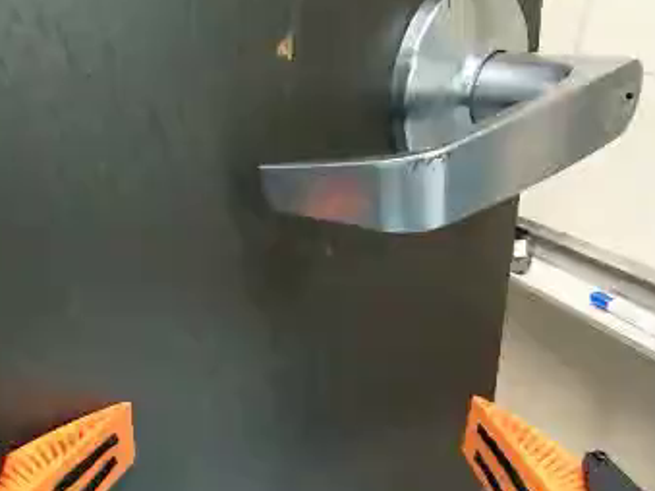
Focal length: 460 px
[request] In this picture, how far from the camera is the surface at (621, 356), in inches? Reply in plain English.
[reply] Somewhere near 31.9 in.
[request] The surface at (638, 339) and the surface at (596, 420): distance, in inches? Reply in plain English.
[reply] My estimate is 16.1 in.
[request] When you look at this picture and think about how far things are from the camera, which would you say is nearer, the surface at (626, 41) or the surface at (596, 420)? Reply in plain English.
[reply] The surface at (626, 41) is closer.
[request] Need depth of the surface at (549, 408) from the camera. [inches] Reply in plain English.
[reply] Somewhere near 38.5 in.
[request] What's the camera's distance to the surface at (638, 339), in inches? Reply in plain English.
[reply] It's about 22.2 in away.
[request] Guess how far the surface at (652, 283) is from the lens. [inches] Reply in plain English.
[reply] About 23.1 in from the camera.
